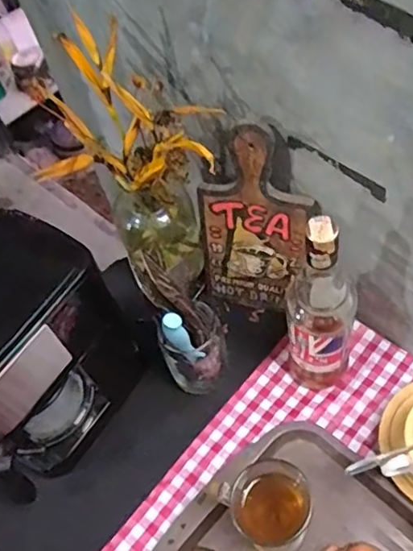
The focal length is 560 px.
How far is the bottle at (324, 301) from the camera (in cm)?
61.4
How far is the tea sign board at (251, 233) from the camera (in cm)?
70.6
